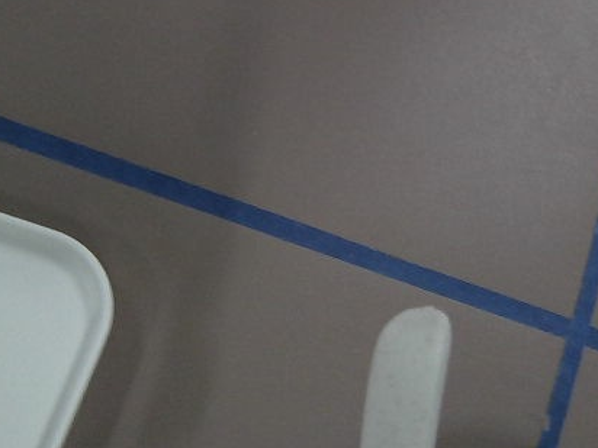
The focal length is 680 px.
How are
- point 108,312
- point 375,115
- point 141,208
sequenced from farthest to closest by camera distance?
1. point 375,115
2. point 141,208
3. point 108,312

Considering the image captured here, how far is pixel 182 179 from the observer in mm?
292

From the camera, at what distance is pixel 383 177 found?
0.998 ft

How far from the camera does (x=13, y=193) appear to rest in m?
0.282

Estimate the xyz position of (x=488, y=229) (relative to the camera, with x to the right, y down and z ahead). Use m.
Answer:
(0.087, 0.003, 0.308)

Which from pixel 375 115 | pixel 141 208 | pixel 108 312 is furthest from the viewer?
pixel 375 115

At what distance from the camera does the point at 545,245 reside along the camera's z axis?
0.311m

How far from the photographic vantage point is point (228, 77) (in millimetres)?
301

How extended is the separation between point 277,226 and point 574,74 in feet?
0.540

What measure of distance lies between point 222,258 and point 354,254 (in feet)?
0.189

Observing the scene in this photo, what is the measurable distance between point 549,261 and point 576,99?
82 mm

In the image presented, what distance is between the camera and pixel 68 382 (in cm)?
27.1

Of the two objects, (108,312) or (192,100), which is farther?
(192,100)

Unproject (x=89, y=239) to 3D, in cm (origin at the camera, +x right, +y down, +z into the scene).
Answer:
(-8.6, 0.7, 28.3)

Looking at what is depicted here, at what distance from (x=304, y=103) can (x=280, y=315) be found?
0.095 meters

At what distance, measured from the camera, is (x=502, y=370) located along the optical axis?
0.299 m

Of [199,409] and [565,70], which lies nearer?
[199,409]

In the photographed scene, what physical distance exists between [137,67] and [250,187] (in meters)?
0.071

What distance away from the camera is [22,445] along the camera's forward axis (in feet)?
0.874

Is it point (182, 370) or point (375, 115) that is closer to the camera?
point (182, 370)

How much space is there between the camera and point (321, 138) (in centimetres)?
30.3

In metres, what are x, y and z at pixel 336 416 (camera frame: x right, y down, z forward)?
(0.016, 0.082, 0.287)

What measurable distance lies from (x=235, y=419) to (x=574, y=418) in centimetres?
15.3
